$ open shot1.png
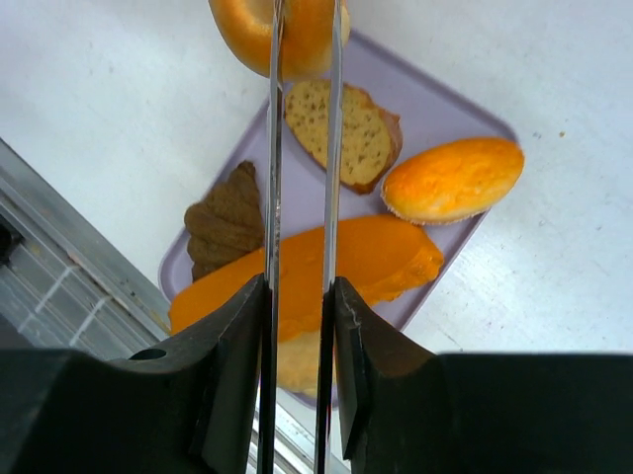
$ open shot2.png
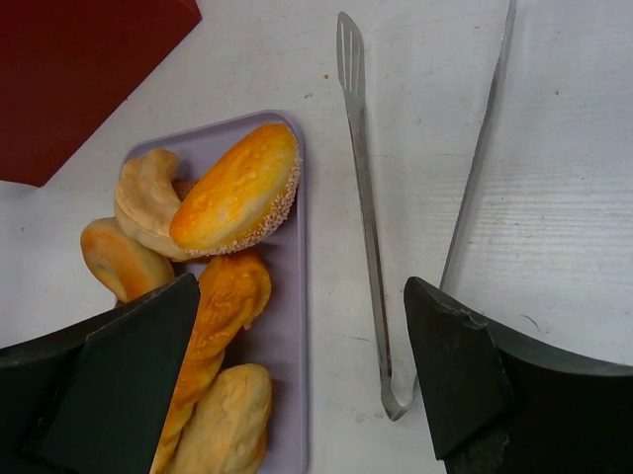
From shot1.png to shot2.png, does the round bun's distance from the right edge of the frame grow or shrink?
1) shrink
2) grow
2
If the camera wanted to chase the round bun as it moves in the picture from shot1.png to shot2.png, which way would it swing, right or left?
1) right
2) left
2
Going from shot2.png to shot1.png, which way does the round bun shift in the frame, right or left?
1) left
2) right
2
